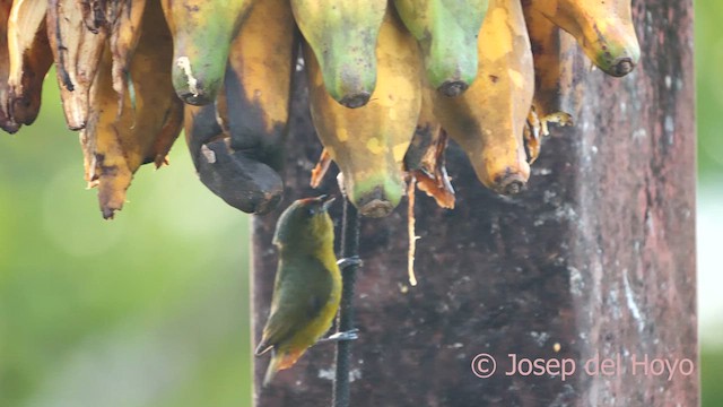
Q1. What gripper opening do I need for the bird perched on wire? Tell me briefly.
A1. Close to 0.03 m.

Q2. Quick question, how long is the bird perched on wire? Tell me briefly.
A2. Around 0.10 m, longest side.

